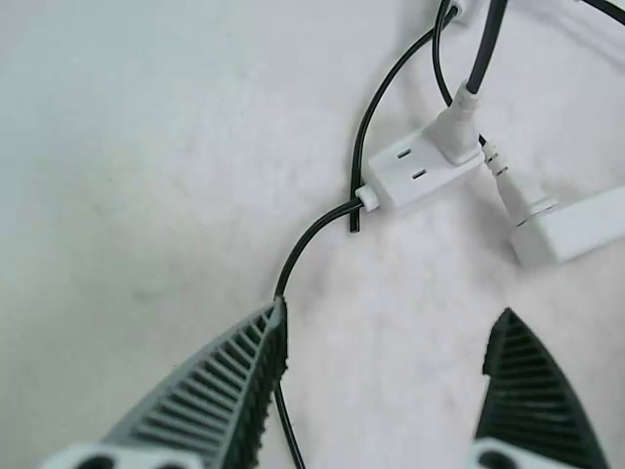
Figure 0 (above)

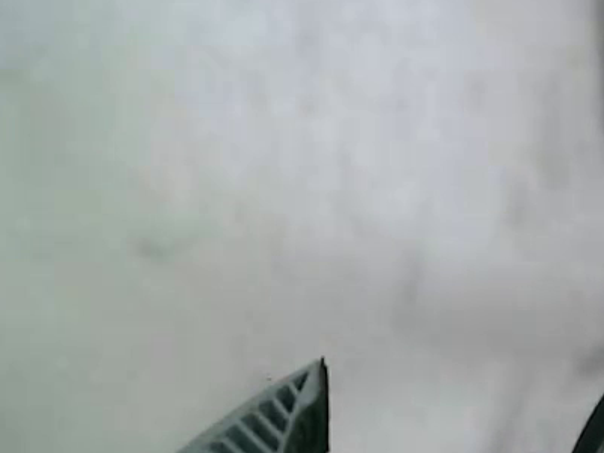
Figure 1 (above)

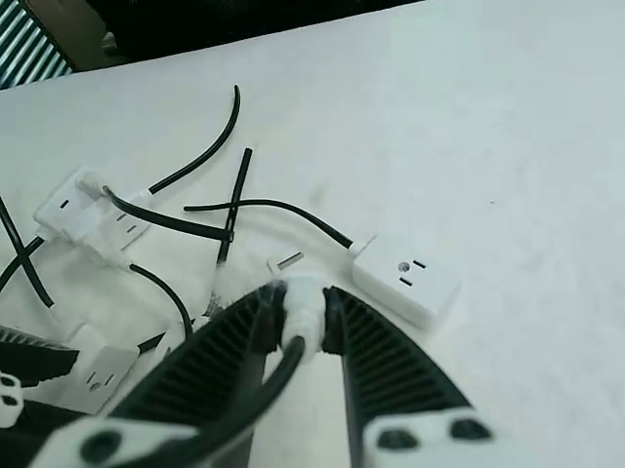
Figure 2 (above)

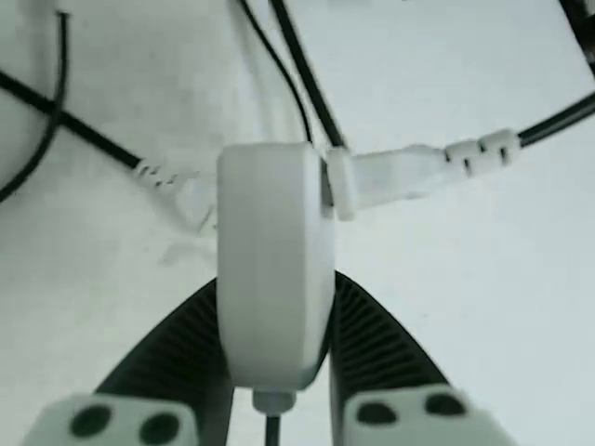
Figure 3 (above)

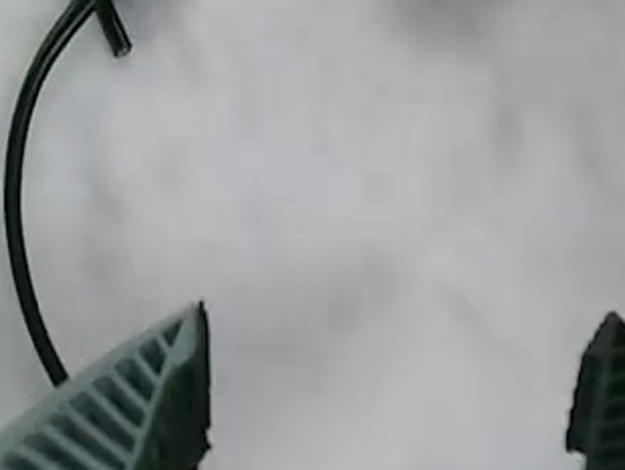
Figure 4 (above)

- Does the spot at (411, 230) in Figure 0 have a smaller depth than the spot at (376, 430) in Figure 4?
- no
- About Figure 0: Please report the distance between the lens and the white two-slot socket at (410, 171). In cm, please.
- 18.9 cm
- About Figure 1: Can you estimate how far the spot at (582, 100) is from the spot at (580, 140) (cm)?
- 0.7 cm
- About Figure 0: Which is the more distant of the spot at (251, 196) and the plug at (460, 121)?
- the spot at (251, 196)
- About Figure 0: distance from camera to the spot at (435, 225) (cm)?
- 20.2 cm
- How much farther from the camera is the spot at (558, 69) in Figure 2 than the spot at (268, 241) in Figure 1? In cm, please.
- 15.5 cm
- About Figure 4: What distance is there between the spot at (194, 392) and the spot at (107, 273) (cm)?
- 7.0 cm
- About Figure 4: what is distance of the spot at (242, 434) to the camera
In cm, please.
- 17.5 cm
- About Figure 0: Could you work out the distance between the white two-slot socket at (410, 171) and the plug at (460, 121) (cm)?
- 2.9 cm
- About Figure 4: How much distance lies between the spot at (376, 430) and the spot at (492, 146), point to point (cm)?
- 5.7 cm
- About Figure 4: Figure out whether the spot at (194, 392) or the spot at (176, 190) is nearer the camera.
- the spot at (194, 392)
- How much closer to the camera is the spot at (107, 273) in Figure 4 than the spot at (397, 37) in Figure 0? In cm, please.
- 5.4 cm
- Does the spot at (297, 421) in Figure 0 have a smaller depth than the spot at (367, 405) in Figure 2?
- no
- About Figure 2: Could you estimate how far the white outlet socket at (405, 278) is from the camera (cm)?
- 21.2 cm
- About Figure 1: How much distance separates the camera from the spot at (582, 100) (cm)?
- 12.3 cm
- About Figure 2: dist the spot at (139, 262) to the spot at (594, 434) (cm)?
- 25.6 cm
